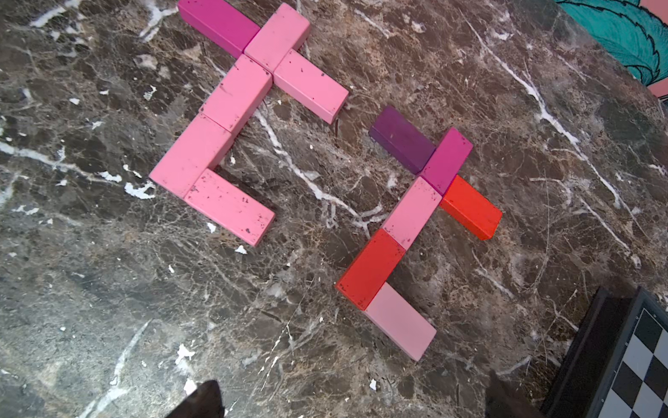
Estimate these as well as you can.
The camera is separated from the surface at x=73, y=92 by 23.7 cm.
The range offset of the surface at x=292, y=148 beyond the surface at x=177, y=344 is 4.8 cm.
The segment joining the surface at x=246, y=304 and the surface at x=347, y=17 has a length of 27.2 cm.
